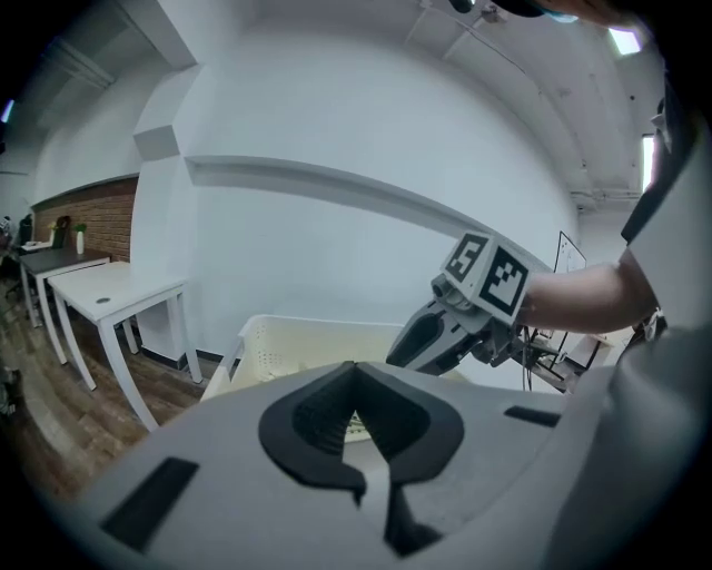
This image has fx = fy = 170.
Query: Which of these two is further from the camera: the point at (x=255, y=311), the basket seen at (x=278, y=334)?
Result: the point at (x=255, y=311)
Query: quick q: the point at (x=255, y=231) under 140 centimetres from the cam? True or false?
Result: true
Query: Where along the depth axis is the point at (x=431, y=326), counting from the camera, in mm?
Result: 222 millimetres
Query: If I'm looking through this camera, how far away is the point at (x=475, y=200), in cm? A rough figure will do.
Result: 106 centimetres
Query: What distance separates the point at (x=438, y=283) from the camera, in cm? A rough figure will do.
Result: 20 centimetres
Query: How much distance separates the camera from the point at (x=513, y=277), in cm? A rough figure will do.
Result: 13 centimetres
